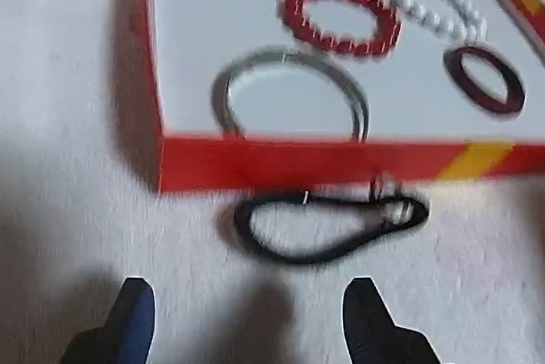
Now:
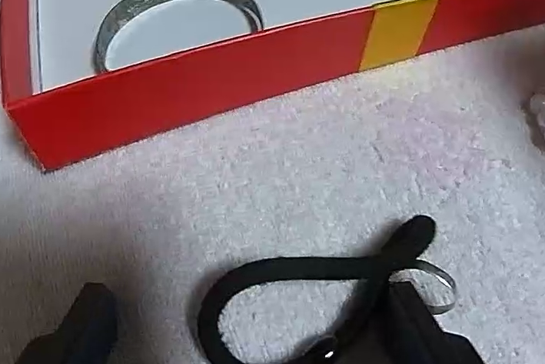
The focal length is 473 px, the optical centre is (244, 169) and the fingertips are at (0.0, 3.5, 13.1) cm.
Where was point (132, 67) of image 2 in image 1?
[283, 139]
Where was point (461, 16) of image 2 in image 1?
[517, 157]
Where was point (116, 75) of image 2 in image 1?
[268, 141]
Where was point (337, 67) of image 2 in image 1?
[417, 175]
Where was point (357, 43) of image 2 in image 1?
[439, 163]
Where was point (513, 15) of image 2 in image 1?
out of view
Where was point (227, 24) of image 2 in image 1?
[333, 105]
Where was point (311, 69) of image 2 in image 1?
[399, 173]
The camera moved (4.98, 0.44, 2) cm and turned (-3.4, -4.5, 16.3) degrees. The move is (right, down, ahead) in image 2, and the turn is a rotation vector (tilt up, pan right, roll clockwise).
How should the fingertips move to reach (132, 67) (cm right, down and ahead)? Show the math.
Match in image 1: (283, 139)
Lens distortion: small
Without the rotation = (283, 139) rotated by (3.4, 4.5, -16.3) degrees = (306, 95)
Shift in x = 306 - 132 = 174 px
Pixels from centre = 306 - 244 = 62 px
Depth = (focal length × move right - pixels from centre × move ahead) / shift = (473 × 4.98 - 62 × 2) / 174 = (2355.54 - 124) / 174 = 2231.54 / 174 = 12.8 cm
Right of the camera ≈ -3.2 cm
Down from the camera ≈ -2.9 cm
Offset = (right, down, depth) - fingertips = (-3.2, -2.9, 12.8) - (0.0, 3.5, 13.1) = (-3.2, -6.4, -0.3) cm
Would the fingertips close on that exact spot? no
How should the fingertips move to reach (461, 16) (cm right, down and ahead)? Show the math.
Match in image 1: (517, 157)
Lens distortion: too large to triangulate
Depth by eye ≈ 15.3 cm
Right of the camera ≈ 7.9 cm
Down from the camera ≈ -5.6 cm
Offset = (right, down, depth) - fingertips = (7.9, -5.6, 15.3) - (0.0, 3.5, 13.1) = (7.9, -9.1, 2.2) cm
Would the fingertips close on that exact spot? no
